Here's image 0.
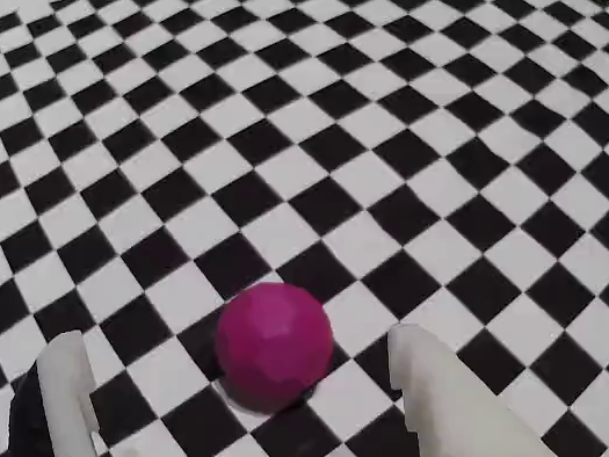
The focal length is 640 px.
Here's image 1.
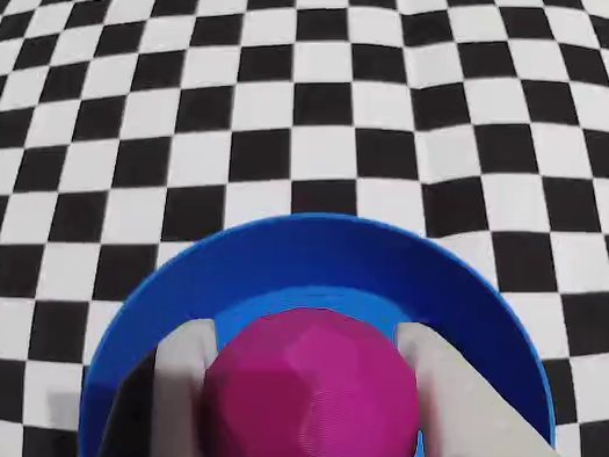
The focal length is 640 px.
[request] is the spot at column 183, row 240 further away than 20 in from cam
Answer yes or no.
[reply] no
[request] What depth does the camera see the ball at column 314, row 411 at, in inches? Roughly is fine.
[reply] 3 in
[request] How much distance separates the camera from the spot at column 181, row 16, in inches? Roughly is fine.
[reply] 9 in
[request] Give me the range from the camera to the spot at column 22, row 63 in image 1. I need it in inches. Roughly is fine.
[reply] 9 in
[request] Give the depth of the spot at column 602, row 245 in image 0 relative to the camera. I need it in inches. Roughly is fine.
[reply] 8 in
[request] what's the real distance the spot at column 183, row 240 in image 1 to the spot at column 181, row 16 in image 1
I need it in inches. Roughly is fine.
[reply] 4 in
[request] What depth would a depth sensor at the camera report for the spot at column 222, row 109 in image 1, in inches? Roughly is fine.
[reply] 8 in
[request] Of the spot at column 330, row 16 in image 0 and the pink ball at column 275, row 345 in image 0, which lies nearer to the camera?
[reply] the pink ball at column 275, row 345 in image 0
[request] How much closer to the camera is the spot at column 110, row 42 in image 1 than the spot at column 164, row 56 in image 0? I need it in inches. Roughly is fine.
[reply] 2 in
